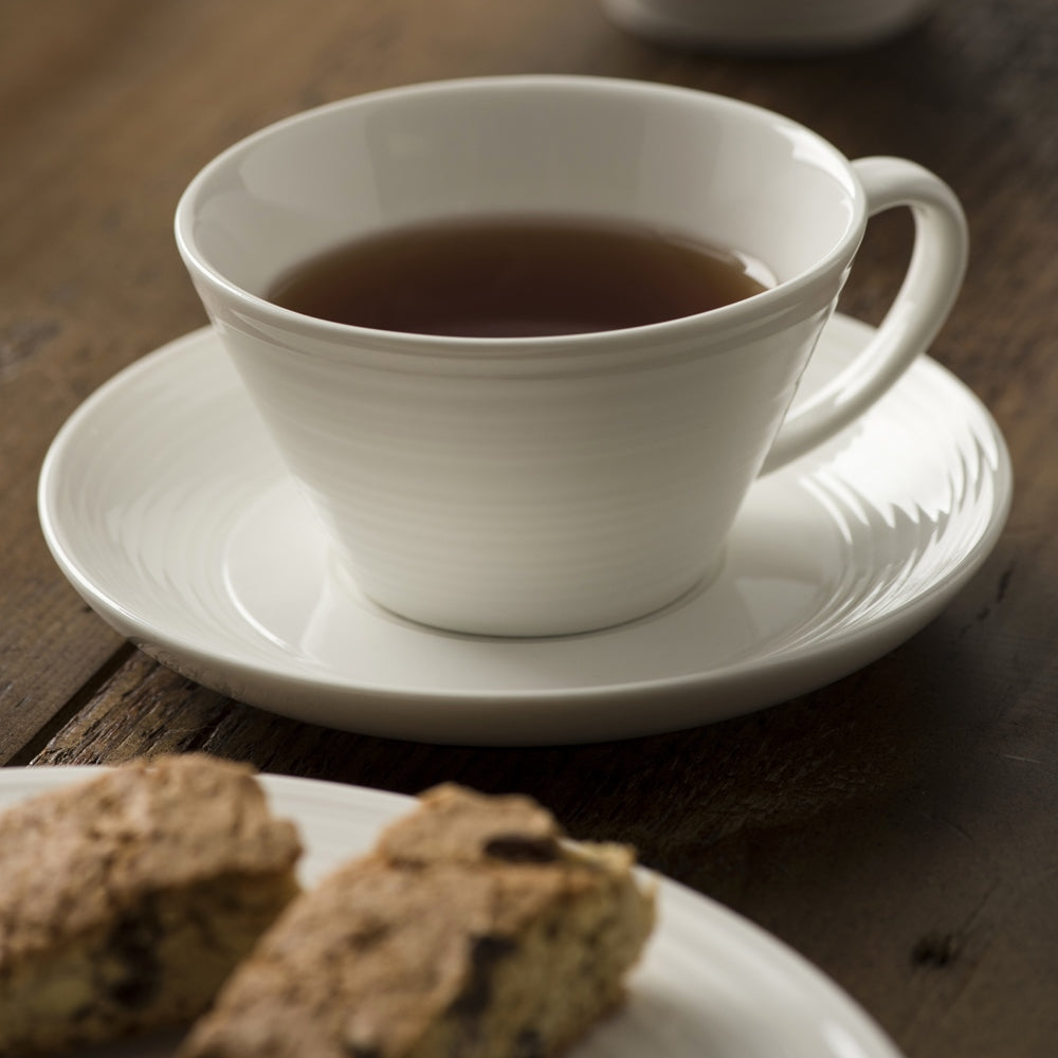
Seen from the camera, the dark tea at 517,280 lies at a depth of 41.7 centimeters.
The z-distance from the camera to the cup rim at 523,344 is 34.3 centimeters.
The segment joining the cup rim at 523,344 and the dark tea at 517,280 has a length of 7.7 centimeters.
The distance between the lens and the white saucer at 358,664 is 37.2 centimeters.
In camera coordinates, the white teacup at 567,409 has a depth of 35.1 centimeters.
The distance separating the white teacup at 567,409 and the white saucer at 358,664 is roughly 5.2 centimeters.
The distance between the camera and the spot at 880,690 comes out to 37.5 centimeters.
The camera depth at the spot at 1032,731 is 36.6 centimeters.
